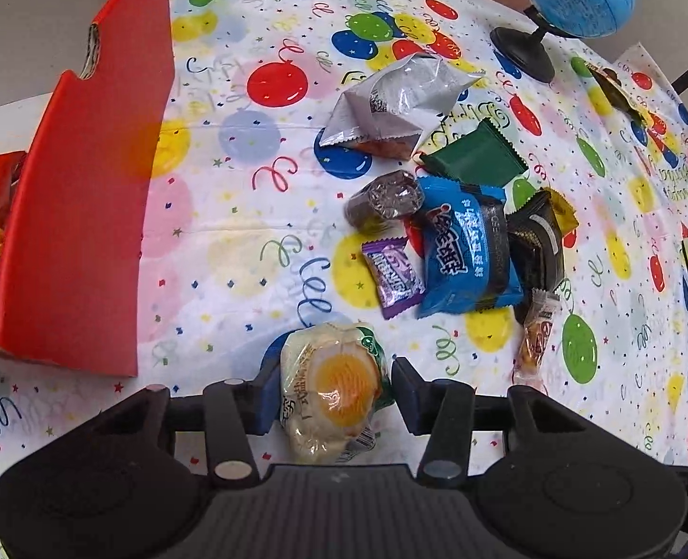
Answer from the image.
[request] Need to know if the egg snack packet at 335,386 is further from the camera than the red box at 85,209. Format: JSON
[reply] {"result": true}
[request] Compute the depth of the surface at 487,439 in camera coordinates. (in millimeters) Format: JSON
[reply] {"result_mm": 178}
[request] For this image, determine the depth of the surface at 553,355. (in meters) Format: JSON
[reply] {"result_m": 0.208}
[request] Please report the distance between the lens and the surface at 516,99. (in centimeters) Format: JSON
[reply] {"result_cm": 29.1}
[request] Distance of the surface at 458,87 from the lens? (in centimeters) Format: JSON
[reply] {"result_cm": 21.6}
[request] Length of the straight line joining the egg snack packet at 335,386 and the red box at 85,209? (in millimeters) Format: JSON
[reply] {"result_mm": 110}
